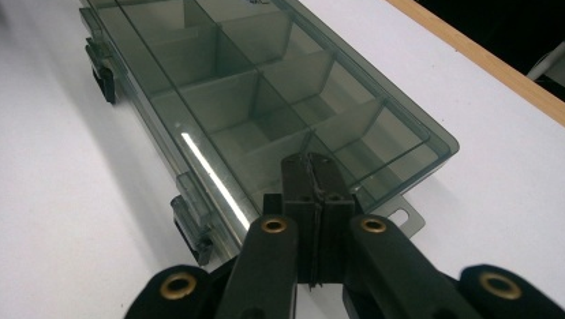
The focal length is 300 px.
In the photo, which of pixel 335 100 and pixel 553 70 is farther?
pixel 553 70

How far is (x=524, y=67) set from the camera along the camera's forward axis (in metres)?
1.475

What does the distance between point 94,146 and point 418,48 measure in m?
0.304

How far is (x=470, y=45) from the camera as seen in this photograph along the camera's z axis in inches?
15.12

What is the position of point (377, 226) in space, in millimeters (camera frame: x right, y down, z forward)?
(23, 17, 73)

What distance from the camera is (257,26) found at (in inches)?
8.17

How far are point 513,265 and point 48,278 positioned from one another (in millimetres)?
245

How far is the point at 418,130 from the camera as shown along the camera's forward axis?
0.169m

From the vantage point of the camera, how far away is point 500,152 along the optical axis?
0.780 ft

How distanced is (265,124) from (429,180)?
11.9cm

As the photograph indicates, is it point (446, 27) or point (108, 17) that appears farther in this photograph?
point (446, 27)

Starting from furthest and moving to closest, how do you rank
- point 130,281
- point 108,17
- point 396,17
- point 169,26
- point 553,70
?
point 553,70
point 396,17
point 169,26
point 108,17
point 130,281

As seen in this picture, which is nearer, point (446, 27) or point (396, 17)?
point (396, 17)

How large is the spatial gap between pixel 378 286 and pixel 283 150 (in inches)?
3.30

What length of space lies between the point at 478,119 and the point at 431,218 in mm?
126

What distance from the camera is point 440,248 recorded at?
174mm

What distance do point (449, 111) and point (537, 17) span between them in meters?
1.543

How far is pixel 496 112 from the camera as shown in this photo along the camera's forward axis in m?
0.268

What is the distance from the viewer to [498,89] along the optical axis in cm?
29.2

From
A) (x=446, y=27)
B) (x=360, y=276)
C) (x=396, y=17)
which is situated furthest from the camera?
(x=446, y=27)

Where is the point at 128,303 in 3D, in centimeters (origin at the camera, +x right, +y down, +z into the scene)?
(-6.6, 6.2, 12.6)

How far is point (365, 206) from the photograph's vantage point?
0.374 feet

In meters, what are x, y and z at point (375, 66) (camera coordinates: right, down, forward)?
(0.086, -0.086, 0.273)
